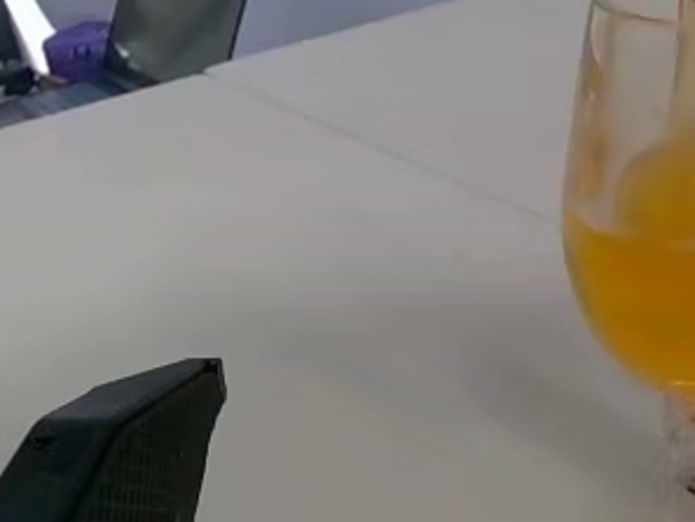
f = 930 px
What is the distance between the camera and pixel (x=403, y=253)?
I'd estimate 18.1 inches.
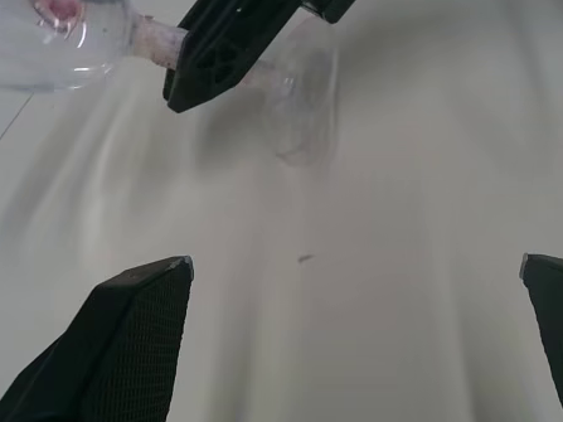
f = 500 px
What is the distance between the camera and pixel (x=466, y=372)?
I'd estimate 6.2 inches.
